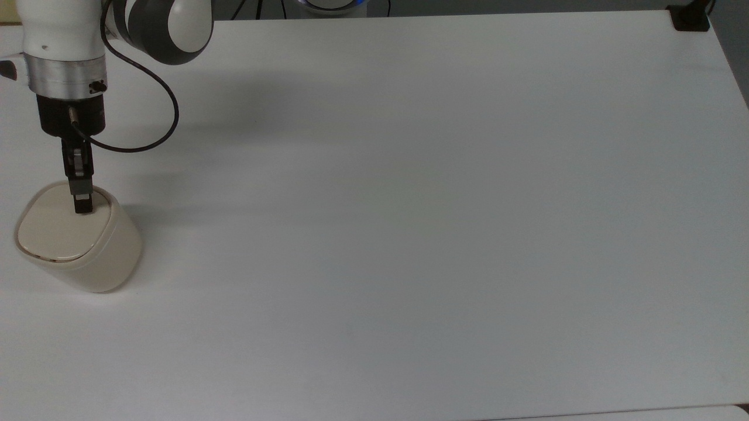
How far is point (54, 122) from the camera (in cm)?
64.2
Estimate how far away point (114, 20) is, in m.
0.627
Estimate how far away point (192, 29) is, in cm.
61.7
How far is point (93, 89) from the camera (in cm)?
63.9
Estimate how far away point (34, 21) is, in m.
0.578
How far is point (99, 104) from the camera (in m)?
0.665
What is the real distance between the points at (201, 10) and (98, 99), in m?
0.183
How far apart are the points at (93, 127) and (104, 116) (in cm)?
2.4
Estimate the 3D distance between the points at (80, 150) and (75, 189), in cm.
6.1
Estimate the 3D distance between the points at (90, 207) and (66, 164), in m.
0.079
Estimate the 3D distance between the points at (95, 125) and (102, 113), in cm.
2.0
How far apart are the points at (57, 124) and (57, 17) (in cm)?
13.4
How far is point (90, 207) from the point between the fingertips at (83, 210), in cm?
1.4
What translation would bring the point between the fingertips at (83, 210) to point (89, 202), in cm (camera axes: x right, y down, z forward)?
1.3, -1.2, -1.0
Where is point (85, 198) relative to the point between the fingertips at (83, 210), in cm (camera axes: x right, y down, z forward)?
1.4, -1.6, -2.2
